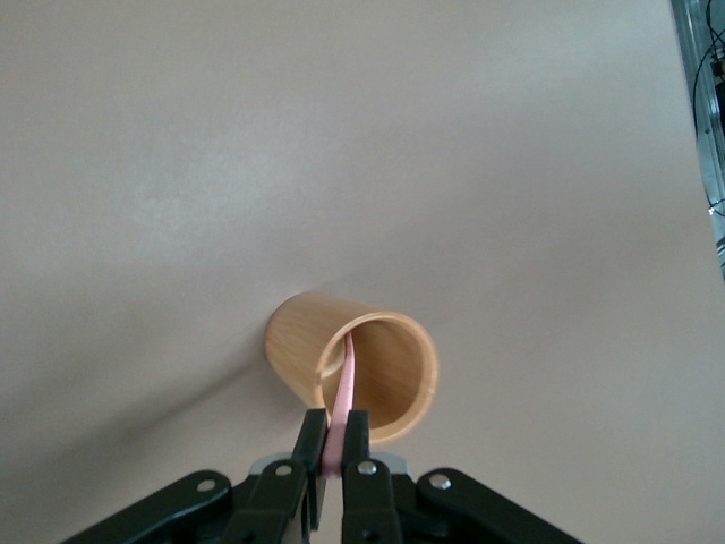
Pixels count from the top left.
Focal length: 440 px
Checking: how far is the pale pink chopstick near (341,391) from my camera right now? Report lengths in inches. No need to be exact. Depth: 8 inches.
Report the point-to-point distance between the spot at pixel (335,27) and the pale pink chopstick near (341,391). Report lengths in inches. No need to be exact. That's roughly 12 inches.
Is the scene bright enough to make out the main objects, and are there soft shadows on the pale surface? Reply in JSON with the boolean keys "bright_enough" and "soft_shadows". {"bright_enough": true, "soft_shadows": true}
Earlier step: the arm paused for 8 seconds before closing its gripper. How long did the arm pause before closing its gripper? The arm paused for 8 seconds.
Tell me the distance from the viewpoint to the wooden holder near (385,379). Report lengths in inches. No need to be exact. I'd say 12 inches.
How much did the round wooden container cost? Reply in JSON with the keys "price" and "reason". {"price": null, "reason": "The photo can't show what the container cost."}
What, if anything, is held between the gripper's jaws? The gripper is holding a slim pink object.
